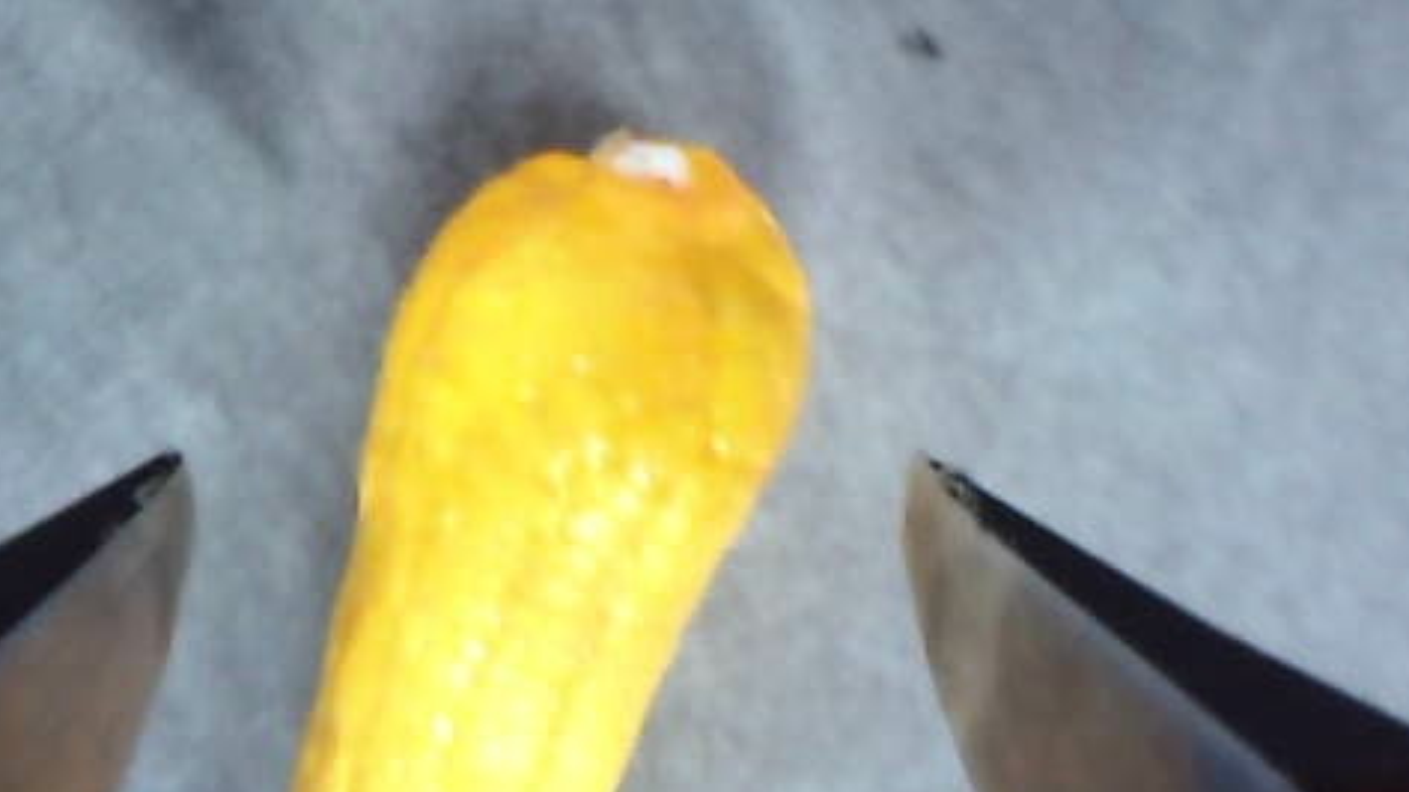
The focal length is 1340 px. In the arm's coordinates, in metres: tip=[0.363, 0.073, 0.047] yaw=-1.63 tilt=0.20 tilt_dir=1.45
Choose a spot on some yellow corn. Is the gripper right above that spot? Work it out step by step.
Yellow corn: at (591, 385)
Spot straight below the gripper: (570, 490)
Offset right in the picture ≈ 0.003 m
Offset up in the picture ≈ 0.013 m
Picture right, in the arm's axes = (cos(yaw), sin(yaw)) = (cos(-1.63), sin(-1.63)) = (-0.059, -0.998)
Picture up, in the arm's axes = (-sin(yaw), cos(yaw)) = (0.998, -0.059)
Move = offset right × picture right + offset up × picture up = 0.003 × (-0.059, -0.998) + 0.013 × (0.998, -0.059) = (0.013, -0.004) m
New position = tip + move = (0.363, 0.073) + (0.013, -0.004) = (0.376, 0.069) m
Distance to move = √(0.013² + (-0.004)²) = 0.014 m
Lined up (within 0.02 m)? 0.014 < 0.02, so yes
